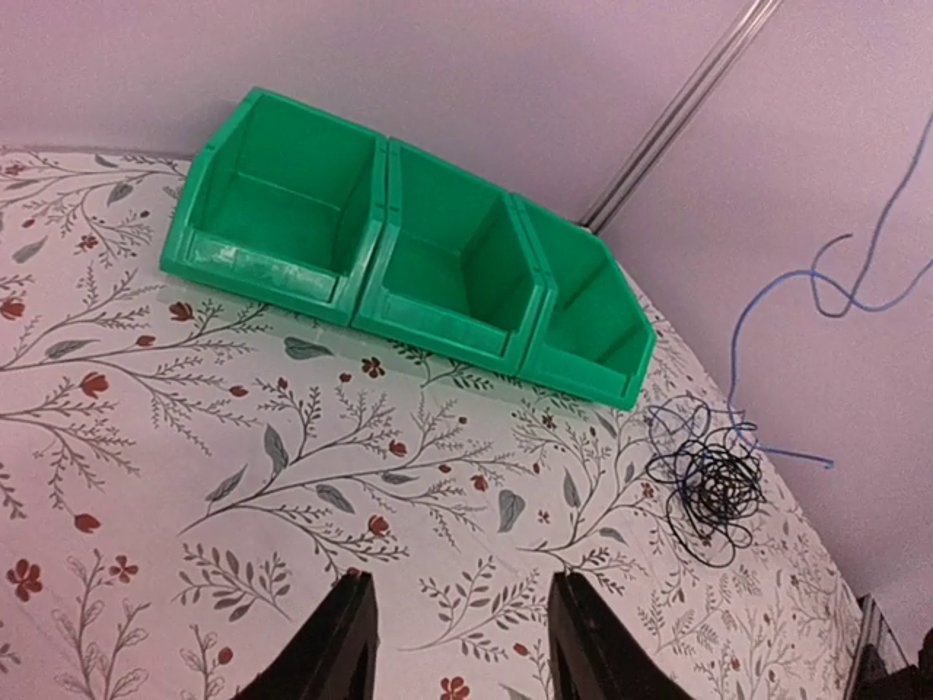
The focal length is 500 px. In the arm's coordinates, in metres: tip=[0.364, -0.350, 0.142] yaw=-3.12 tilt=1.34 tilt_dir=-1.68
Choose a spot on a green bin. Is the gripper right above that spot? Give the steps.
Green bin: at (280, 218)
Where the gripper would land: (301, 677)
Offset right in the picture ~ -0.093 m
Offset up in the picture ~ 0.306 m
Picture right, in the arm's axes = (cos(yaw), sin(yaw)) = (cos(-3.12), sin(-3.12)) = (-1.000, -0.022)
Picture up, in the arm's axes = (-sin(yaw), cos(yaw)) = (0.022, -1.000)
Move = offset right * picture right + offset up * picture up = -0.093 * (-1.000, -0.022) + 0.306 * (0.022, -1.000) = (0.100, -0.304) m
New position = tip + move = (0.364, -0.350) + (0.100, -0.304) = (0.464, -0.654) m
Distance to move = sqrt(0.100**2 + (-0.304)**2) = 0.320 m
Lined up (within 0.02 m)? 0.320 >= 0.02, so no
